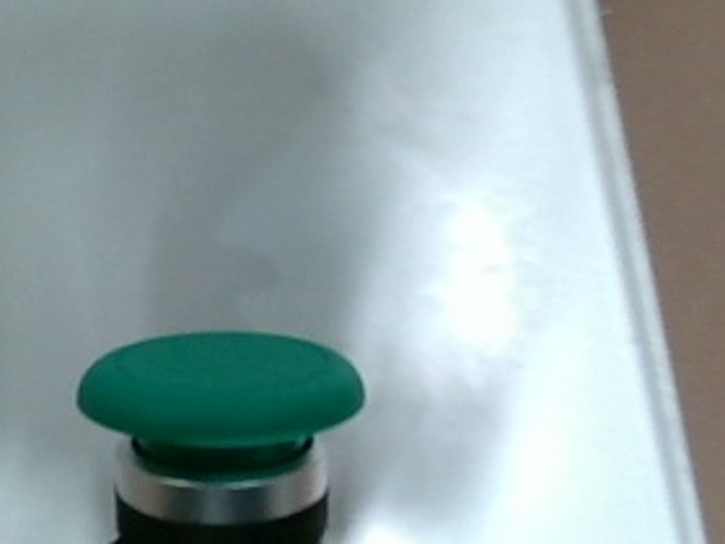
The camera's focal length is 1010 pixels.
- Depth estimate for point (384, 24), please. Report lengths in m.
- 0.189 metres
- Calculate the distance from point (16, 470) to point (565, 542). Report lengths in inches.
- 4.3 inches
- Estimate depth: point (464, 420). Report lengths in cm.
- 19.8 centimetres
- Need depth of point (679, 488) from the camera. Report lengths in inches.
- 8.0 inches
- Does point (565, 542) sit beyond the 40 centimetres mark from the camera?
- no
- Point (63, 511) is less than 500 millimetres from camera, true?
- yes
